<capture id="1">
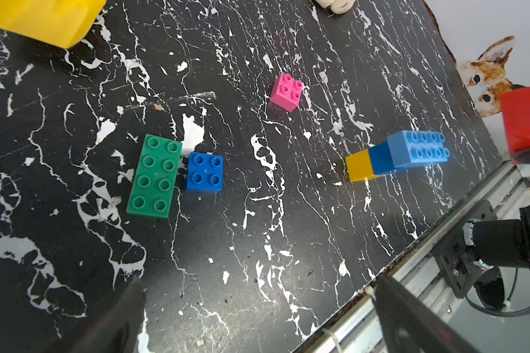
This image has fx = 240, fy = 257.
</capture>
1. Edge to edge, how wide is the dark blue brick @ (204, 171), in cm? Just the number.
3.1
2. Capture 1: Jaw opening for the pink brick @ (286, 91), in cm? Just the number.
3.5
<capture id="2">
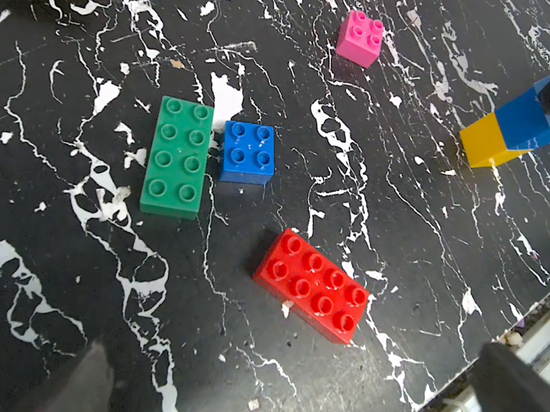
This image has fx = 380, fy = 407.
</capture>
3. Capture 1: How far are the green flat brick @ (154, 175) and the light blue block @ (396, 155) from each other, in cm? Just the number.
23.1
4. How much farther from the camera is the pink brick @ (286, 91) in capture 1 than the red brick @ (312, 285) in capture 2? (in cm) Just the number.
6.6
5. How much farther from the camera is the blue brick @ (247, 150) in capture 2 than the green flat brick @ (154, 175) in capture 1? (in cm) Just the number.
3.3
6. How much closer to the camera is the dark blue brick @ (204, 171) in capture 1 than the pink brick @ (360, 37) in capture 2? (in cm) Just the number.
8.0
